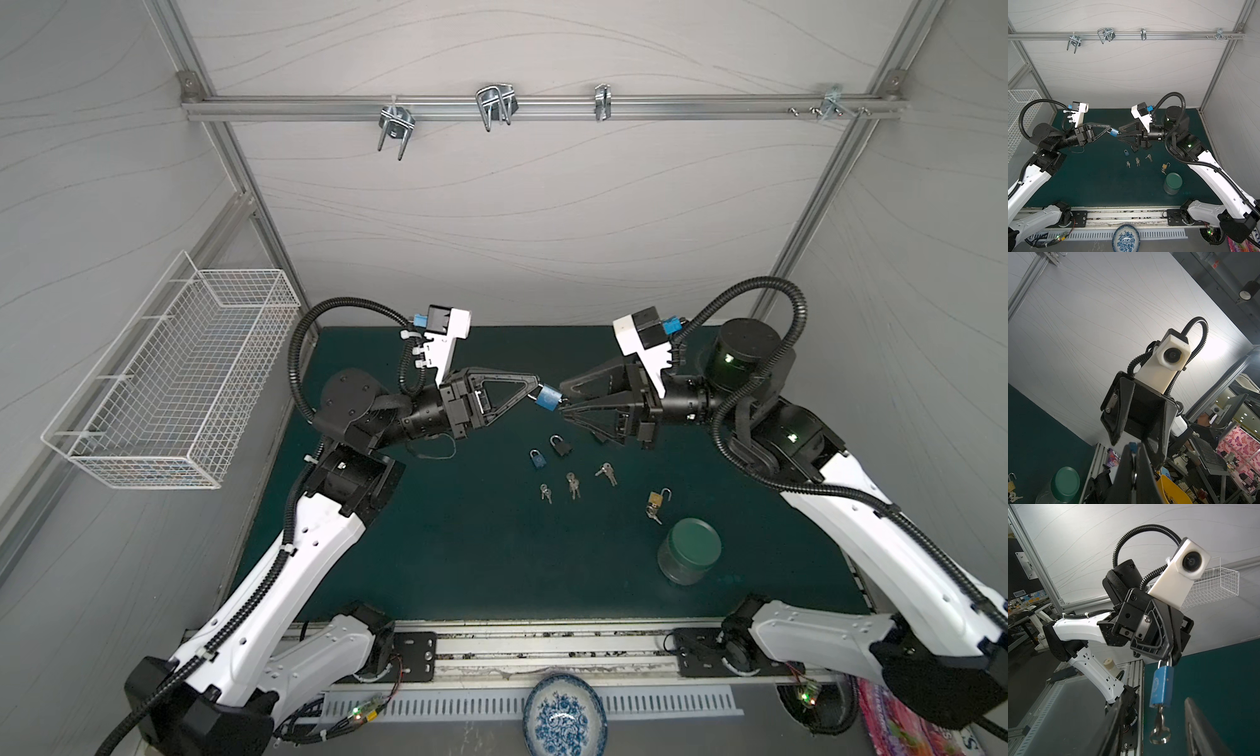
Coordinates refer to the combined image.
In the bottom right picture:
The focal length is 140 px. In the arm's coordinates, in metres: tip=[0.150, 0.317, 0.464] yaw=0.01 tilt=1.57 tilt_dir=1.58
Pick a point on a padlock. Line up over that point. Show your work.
Padlock: pixel (1161, 686)
Going straight down, the gripper lands at: (1153, 706)
Gap right in the image ≈ 0.007 m
Gap up in the image ≈ 0.009 m
Image right, in the arm's axes = (cos(yaw), sin(yaw)) = (cos(0.01), sin(0.01)) = (1.000, 0.010)
Image up, in the arm's axes = (-sin(yaw), cos(yaw)) = (-0.010, 1.000)
Move = gap right × image right + gap up × image up = 0.007 × (1.000, 0.010) + 0.009 × (-0.010, 1.000) = (0.007, 0.009) m
Goal = tip + move = (0.150, 0.317) + (0.007, 0.009) = (0.157, 0.326) m
Distance to move = √(0.007² + 0.009²) = 0.011 m
Lined up already (within 0.02 m)? 0.011 < 0.02, so yes
